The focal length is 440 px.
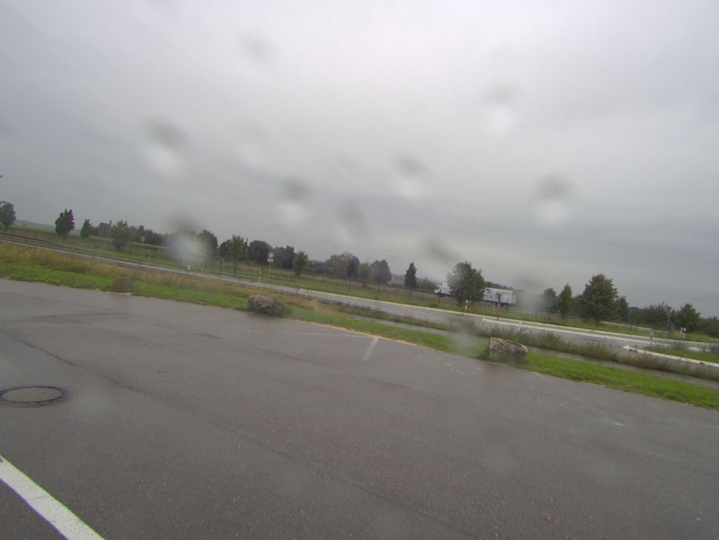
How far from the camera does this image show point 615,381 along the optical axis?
28.8 ft

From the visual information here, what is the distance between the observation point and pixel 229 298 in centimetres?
1483

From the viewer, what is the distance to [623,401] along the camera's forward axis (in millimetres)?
7133

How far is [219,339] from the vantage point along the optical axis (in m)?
8.15

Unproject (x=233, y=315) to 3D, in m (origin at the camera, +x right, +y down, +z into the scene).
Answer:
(-3.26, 1.13, 11.53)

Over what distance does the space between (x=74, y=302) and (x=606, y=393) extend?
11.2 m

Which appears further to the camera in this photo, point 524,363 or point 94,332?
point 524,363

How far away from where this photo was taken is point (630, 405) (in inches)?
270

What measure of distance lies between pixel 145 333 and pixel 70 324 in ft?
4.48

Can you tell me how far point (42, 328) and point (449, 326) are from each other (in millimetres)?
20144

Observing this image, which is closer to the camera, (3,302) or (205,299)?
(3,302)

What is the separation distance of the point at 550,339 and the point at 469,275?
2318cm

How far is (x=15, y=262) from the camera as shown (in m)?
15.4

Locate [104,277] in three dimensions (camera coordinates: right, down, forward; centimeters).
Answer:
(-885, 27, 1550)

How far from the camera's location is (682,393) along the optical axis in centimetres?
830

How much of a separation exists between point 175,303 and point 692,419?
11.9m

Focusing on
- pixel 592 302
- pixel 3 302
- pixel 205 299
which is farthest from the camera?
pixel 592 302

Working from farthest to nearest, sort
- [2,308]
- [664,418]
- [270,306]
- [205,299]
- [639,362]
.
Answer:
[639,362]
[205,299]
[270,306]
[2,308]
[664,418]

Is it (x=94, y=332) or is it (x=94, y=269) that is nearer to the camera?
(x=94, y=332)

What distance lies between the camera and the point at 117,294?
41.9ft

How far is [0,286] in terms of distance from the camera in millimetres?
11152

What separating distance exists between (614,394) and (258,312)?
883 cm

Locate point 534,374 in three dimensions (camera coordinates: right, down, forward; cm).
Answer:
(338, 195, 847)
